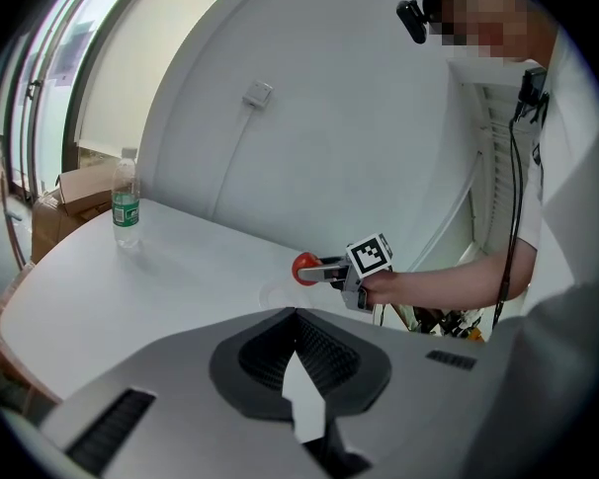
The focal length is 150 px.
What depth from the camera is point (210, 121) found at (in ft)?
1.302

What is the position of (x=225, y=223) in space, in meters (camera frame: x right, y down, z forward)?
(-0.331, -0.072, 0.626)

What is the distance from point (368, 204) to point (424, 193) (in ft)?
1.830

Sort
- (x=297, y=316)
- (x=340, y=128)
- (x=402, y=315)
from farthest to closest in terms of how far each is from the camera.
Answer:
(x=402, y=315), (x=340, y=128), (x=297, y=316)

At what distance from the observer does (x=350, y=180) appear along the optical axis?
68.2cm

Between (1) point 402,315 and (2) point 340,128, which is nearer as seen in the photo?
(2) point 340,128

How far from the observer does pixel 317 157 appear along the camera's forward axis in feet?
1.918

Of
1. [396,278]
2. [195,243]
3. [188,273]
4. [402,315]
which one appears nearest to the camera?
[396,278]

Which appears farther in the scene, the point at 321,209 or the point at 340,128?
the point at 321,209

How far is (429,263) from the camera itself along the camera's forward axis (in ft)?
7.076

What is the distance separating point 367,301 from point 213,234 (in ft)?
1.604

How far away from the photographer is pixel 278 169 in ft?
1.870

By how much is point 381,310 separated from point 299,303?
14.82 inches

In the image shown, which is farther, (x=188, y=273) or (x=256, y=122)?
(x=256, y=122)

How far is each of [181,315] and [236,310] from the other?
11.4 centimetres

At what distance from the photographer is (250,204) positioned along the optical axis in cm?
61.6

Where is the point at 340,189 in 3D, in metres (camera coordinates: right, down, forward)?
(0.200, -0.246, 0.694)

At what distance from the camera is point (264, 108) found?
0.429 m

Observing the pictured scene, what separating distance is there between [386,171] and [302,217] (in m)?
0.531

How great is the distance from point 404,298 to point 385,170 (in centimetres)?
71.7

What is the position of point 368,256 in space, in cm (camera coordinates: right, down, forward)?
(12.1, 2.9, 24.9)

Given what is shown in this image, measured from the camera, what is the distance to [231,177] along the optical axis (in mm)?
534

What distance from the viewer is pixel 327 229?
2.636ft
